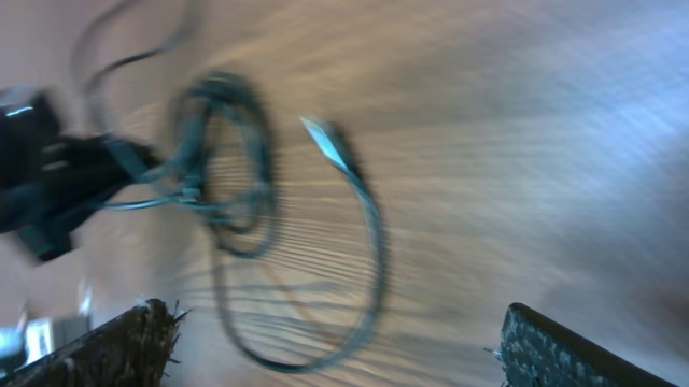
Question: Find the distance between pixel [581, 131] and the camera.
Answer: Close to 11.1 cm.

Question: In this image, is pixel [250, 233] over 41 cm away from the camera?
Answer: no

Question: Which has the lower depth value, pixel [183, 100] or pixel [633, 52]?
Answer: That would be pixel [633, 52].

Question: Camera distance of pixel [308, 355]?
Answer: The depth is 22.0 cm.

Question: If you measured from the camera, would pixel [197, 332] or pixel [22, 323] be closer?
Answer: Pixel [197, 332] is closer.

